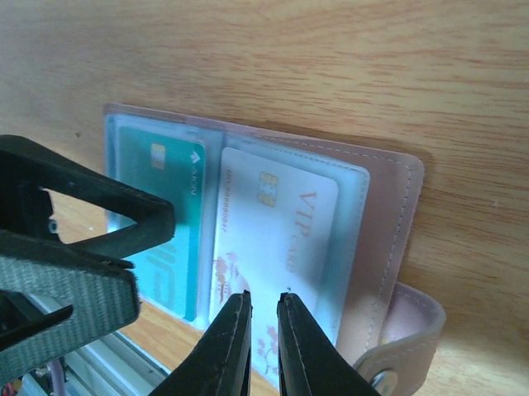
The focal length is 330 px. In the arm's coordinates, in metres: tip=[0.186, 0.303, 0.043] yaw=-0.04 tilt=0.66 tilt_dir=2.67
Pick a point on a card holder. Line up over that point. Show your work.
Card holder: pixel (383, 323)
Where the gripper would land: (300, 283)
Error right in the image ≈ 0.026 m
Error up in the image ≈ -0.010 m
Image right, in the arm's axes = (cos(yaw), sin(yaw)) = (cos(-0.04), sin(-0.04)) = (0.999, -0.040)
Image up, in the arm's axes = (-sin(yaw), cos(yaw)) = (0.040, 0.999)
Move = error right × image right + error up × image up = 0.026 × (0.999, -0.040) + (-0.010) × (0.040, 0.999) = (0.026, -0.011) m
Target = tip + move = (0.186, 0.303) + (0.026, -0.011) = (0.212, 0.292) m
Length of the move = √(0.026² + (-0.011)²) = 0.028 m
Lined up before the move (within 0.02 m)? 0.028 ≥ 0.02, so no
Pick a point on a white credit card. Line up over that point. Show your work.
White credit card: pixel (276, 206)
Where the gripper would land: (300, 283)
Error right in the image ≈ -0.011 m
Error up in the image ≈ 0.026 m
Image right, in the arm's axes = (cos(yaw), sin(yaw)) = (cos(-0.04), sin(-0.04)) = (0.999, -0.040)
Image up, in the arm's axes = (-sin(yaw), cos(yaw)) = (0.040, 0.999)
Move = error right × image right + error up × image up = -0.011 × (0.999, -0.040) + 0.026 × (0.040, 0.999) = (-0.010, 0.026) m
Target = tip + move = (0.186, 0.303) + (-0.010, 0.026) = (0.176, 0.329) m
Length of the move = √((-0.010)² + 0.026²) = 0.028 m
Lined up before the move (within 0.02 m)? 0.028 ≥ 0.02, so no
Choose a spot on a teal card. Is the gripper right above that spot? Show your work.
Teal card: pixel (162, 165)
Where the gripper would land: (300, 283)
Error right in the image ≈ -0.070 m
Error up in the image ≈ 0.037 m
Image right, in the arm's axes = (cos(yaw), sin(yaw)) = (cos(-0.04), sin(-0.04)) = (0.999, -0.040)
Image up, in the arm's axes = (-sin(yaw), cos(yaw)) = (0.040, 0.999)
Move = error right × image right + error up × image up = -0.070 × (0.999, -0.040) + 0.037 × (0.040, 0.999) = (-0.068, 0.040) m
Target = tip + move = (0.186, 0.303) + (-0.068, 0.040) = (0.118, 0.343) m
Length of the move = √((-0.068)² + 0.040²) = 0.079 m
Lined up (within 0.02 m)? 0.079 ≥ 0.02, so no
